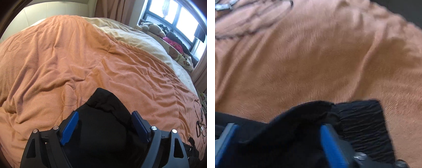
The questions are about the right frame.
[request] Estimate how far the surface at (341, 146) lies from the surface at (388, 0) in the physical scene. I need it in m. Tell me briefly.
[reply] Approximately 1.443 m.
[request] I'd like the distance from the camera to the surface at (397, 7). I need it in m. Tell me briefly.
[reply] It's 1.093 m away.
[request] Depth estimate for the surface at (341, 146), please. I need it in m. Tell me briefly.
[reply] 0.091 m or so.
